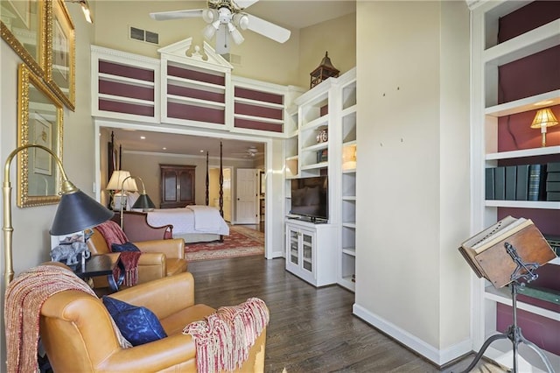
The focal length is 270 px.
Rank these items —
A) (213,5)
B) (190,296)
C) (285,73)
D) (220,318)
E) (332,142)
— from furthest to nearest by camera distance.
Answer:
(285,73) > (332,142) > (213,5) > (190,296) > (220,318)

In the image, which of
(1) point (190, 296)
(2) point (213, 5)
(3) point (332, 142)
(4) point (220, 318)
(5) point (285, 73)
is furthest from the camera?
(5) point (285, 73)

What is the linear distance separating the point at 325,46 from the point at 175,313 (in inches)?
165

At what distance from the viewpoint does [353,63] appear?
3.75m

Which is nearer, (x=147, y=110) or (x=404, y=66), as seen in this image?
(x=404, y=66)

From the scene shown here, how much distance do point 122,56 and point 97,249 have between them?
8.01ft

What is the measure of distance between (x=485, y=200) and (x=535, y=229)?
0.54 m

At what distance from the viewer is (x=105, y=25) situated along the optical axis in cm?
351

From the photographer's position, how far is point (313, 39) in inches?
177

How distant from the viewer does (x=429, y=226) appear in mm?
1972

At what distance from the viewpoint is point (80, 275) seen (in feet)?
5.97

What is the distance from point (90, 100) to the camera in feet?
10.6

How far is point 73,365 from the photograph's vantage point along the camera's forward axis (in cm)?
99

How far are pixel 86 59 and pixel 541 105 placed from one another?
13.8 ft

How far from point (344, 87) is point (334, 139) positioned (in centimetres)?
66

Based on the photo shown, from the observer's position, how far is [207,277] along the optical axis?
3.71 m

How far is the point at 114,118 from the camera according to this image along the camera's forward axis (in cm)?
343

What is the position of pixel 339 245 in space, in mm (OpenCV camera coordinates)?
(788, 776, 3510)

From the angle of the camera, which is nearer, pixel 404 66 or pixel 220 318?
pixel 220 318

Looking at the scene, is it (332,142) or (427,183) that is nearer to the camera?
(427,183)

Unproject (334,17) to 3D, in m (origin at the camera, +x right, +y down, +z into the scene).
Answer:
(0.84, -2.60, 4.09)

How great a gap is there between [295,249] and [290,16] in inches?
146

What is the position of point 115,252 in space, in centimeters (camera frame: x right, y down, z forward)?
(-156, 63, 253)
